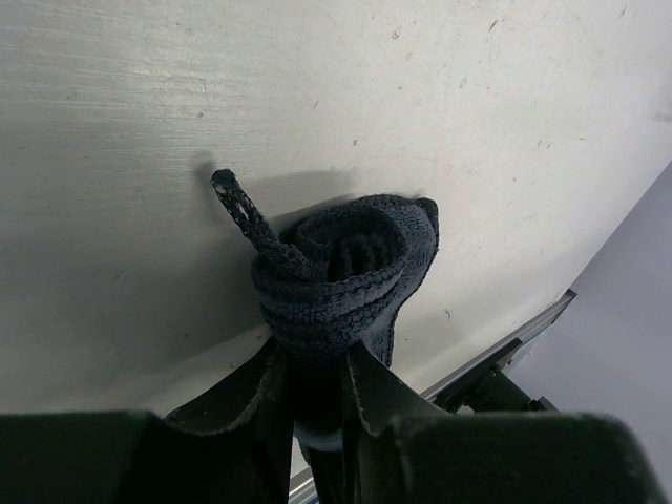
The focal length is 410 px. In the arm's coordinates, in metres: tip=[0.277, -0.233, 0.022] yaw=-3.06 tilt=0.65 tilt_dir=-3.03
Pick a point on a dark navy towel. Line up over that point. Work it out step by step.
Dark navy towel: pixel (336, 268)
Going straight down, the gripper lands at: (299, 298)
Error right in the picture ≈ 0.005 m
Error up in the picture ≈ 0.032 m
Picture right, in the arm's axes = (cos(yaw), sin(yaw)) = (cos(-3.06), sin(-3.06)) = (-0.997, -0.082)
Picture up, in the arm's axes = (-sin(yaw), cos(yaw)) = (0.082, -0.997)
Move = error right × picture right + error up × picture up = 0.005 × (-0.997, -0.082) + 0.032 × (0.082, -0.997) = (-0.002, -0.032) m
Target = tip + move = (0.277, -0.233) + (-0.002, -0.032) = (0.275, -0.265) m
Length of the move = √((-0.002)² + (-0.032)²) = 0.032 m
Lined up already (within 0.02 m)? 0.032 ≥ 0.02, so no
